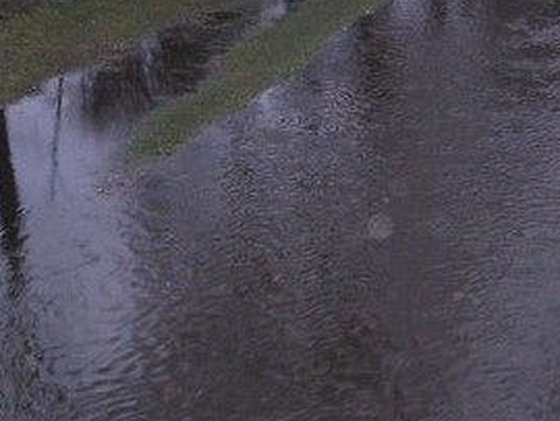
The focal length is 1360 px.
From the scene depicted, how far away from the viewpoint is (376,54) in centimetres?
1757

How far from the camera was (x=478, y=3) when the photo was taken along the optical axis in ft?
70.1

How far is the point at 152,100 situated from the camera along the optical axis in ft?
50.3

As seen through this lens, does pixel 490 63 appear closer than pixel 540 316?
No

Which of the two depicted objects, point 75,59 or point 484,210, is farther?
point 75,59

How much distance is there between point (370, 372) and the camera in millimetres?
8615

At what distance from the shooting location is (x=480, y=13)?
2047cm

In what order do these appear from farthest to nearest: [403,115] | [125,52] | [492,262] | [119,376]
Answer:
[125,52], [403,115], [492,262], [119,376]

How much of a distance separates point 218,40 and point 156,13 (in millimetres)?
1678

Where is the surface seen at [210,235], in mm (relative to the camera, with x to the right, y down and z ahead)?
(-561, 199, 11044)

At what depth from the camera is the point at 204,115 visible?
1458 cm

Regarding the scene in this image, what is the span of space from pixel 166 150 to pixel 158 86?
111 inches

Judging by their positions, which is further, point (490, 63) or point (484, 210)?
point (490, 63)

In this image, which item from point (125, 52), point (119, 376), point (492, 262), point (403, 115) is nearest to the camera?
point (119, 376)

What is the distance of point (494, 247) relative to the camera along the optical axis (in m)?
10.6

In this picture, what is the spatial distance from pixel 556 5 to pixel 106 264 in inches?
498

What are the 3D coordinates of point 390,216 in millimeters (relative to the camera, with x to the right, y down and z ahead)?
(929, 51, 11371)

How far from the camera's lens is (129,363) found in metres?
8.80

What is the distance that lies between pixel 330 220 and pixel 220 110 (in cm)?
376

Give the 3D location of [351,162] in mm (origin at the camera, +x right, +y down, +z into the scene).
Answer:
(681, -455, 12909)

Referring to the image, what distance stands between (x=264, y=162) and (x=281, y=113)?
1925 millimetres

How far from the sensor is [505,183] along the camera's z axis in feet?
39.8

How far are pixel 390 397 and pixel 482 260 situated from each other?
93.4 inches
